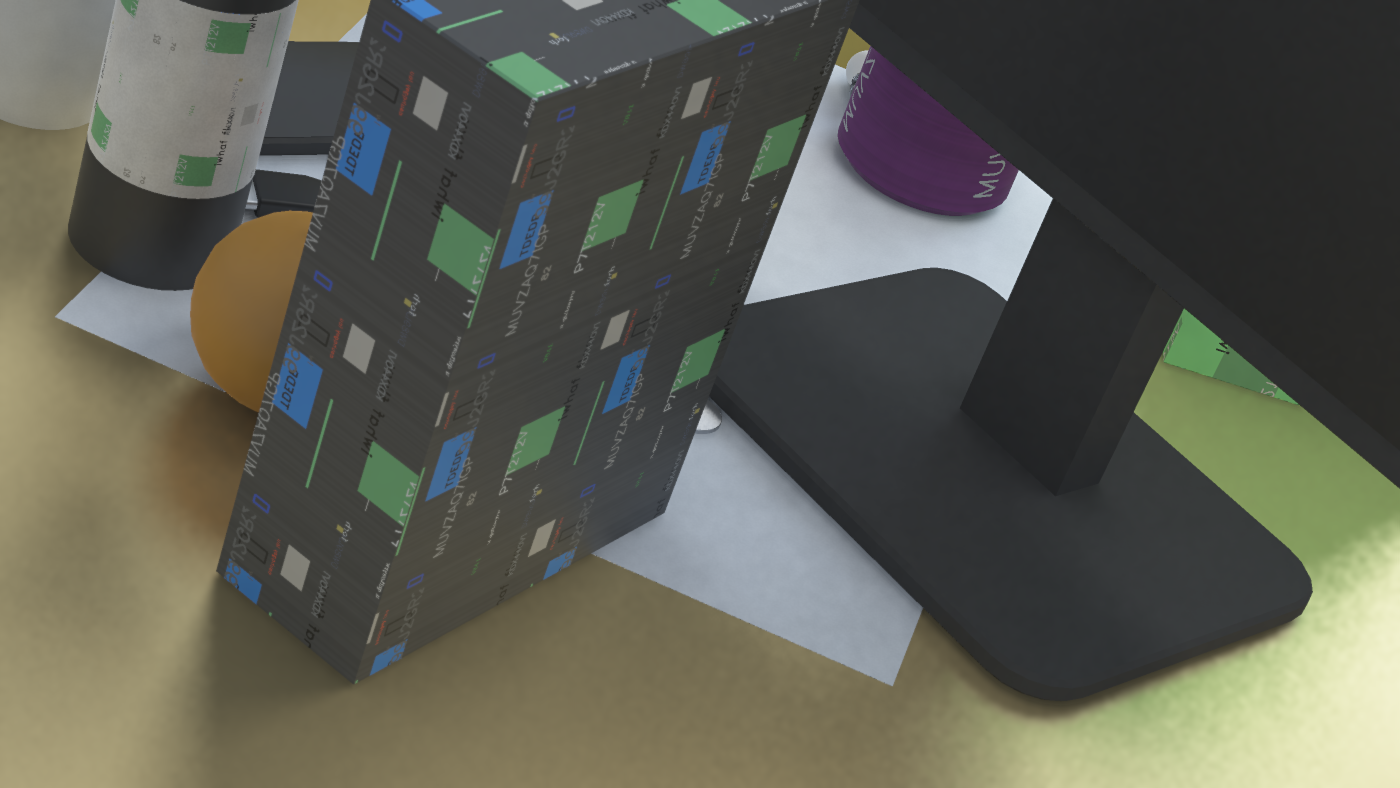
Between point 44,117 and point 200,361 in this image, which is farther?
point 44,117

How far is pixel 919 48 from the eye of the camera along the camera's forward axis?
3.455ft

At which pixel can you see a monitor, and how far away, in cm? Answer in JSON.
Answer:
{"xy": [1140, 227], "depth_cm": 98.9}

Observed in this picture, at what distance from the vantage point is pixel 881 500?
3.338 feet

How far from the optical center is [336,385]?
2.727ft

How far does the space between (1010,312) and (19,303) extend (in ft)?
1.183

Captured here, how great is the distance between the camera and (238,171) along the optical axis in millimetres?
989

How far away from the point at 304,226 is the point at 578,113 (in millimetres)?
197

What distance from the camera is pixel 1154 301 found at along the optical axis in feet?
3.306

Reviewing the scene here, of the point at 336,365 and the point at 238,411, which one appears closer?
the point at 336,365

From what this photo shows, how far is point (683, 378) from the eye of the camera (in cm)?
93.3

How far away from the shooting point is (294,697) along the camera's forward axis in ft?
2.809

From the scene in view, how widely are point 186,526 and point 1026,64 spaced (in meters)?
0.343

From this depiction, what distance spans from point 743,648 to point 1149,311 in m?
0.198

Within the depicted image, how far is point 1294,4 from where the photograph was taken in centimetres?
92.4

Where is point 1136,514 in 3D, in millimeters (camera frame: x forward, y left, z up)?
(1061, -164, -45)

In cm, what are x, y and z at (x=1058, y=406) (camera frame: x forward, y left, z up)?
(104.5, -13.3, -0.5)
